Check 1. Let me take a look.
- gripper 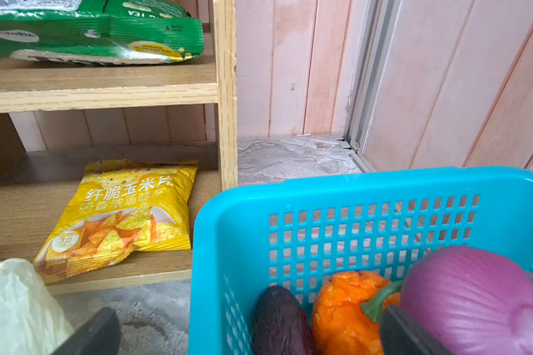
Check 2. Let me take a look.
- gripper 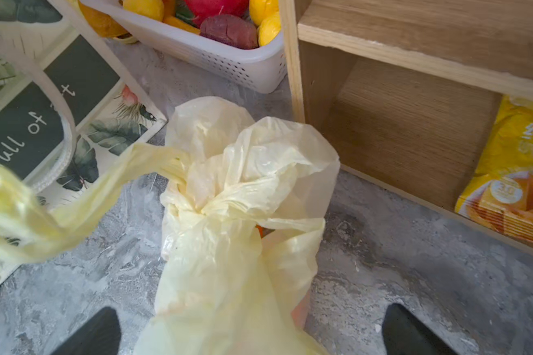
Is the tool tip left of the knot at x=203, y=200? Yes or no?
no
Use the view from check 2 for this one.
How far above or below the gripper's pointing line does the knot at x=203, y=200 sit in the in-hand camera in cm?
0.6 cm up
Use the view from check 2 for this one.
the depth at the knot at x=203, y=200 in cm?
14.6 cm
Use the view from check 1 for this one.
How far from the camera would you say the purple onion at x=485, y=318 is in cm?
12.5 cm
